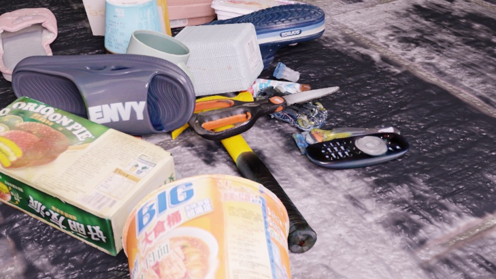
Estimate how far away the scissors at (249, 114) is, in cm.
84.2
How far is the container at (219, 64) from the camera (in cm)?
91.6
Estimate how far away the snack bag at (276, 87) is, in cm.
92.4
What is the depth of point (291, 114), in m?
0.853
